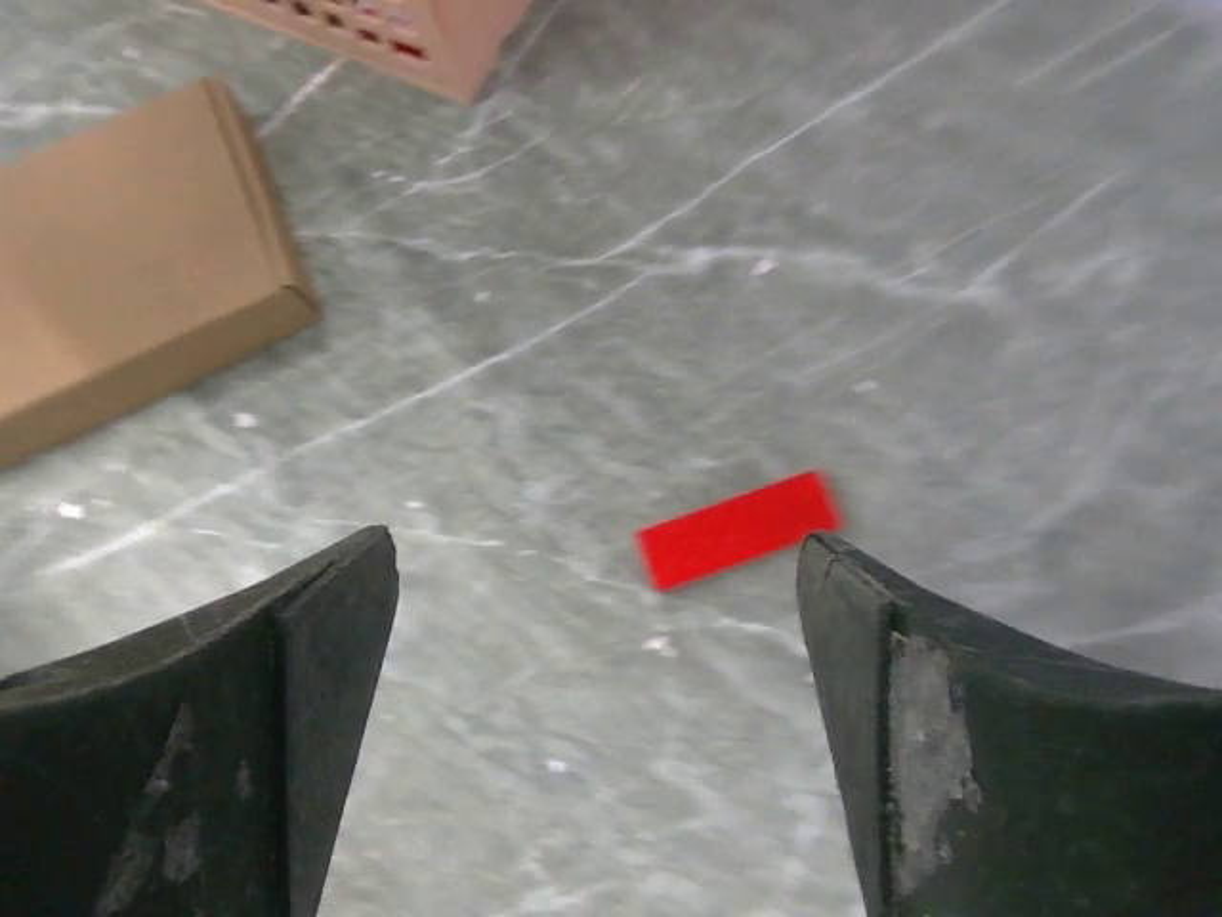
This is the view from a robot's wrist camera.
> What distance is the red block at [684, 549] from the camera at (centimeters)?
Roughly 32.9 centimeters from the viewpoint.
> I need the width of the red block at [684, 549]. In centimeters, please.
About 2.7 centimeters across.
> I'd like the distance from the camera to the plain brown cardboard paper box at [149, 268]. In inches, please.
The plain brown cardboard paper box at [149, 268] sits about 13.9 inches away.
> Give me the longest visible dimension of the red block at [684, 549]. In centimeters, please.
Roughly 8.4 centimeters.
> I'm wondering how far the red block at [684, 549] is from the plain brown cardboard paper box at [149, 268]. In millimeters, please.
Just about 285 millimeters.
